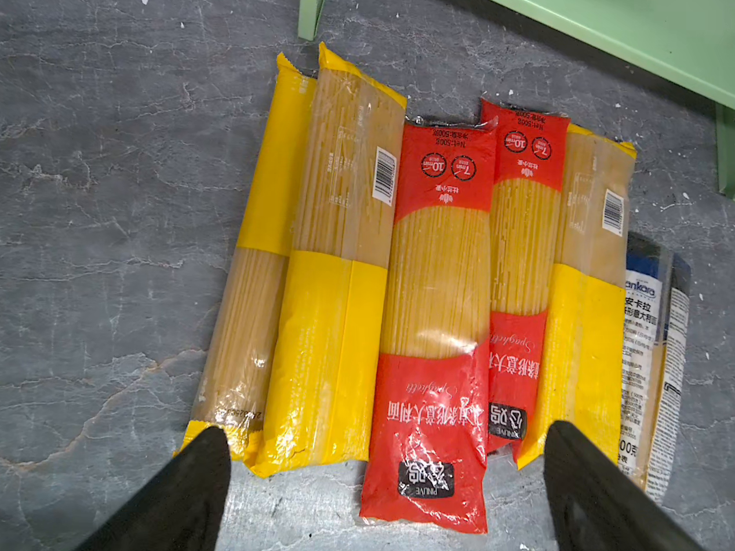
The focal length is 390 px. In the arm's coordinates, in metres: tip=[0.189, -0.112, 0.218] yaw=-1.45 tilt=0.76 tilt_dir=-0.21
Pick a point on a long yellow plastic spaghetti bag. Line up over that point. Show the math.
Long yellow plastic spaghetti bag: at (326, 353)
Spot straight below the gripper: (315, 384)
Gap right in the image ≈ 0.006 m
Gap up in the image ≈ 0.017 m
Image right, in the arm's axes = (cos(yaw), sin(yaw)) = (cos(-1.45), sin(-1.45)) = (0.121, -0.993)
Image up, in the arm's axes = (-sin(yaw), cos(yaw)) = (0.993, 0.121)
Move = gap right · image right + gap up · image up = 0.006 · (0.121, -0.993) + 0.017 · (0.993, 0.121) = (0.018, -0.004) m
Target = tip + move = (0.189, -0.112) + (0.018, -0.004) = (0.207, -0.116) m
Distance to move = √(0.018² + (-0.004)²) = 0.018 m
Lined up to begin with (within 0.02 m)? 0.018 < 0.02, so yes
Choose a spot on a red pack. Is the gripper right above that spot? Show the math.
Red pack: at (426, 469)
Spot straight below the gripper: (315, 384)
Gap right in the image ≈ 0.078 m
Gap up in the image ≈ -0.055 m
Image right, in the arm's axes = (cos(yaw), sin(yaw)) = (cos(-1.45), sin(-1.45)) = (0.121, -0.993)
Image up, in the arm's axes = (-sin(yaw), cos(yaw)) = (0.993, 0.121)
Move = gap right · image right + gap up · image up = 0.078 · (0.121, -0.993) + (-0.055) · (0.993, 0.121) = (-0.045, -0.084) m
Target = tip + move = (0.189, -0.112) + (-0.045, -0.084) = (0.144, -0.196) m
Distance to move = √((-0.045)² + (-0.084)²) = 0.095 m
Lined up (within 0.02 m)? 0.095 ≥ 0.02, so no
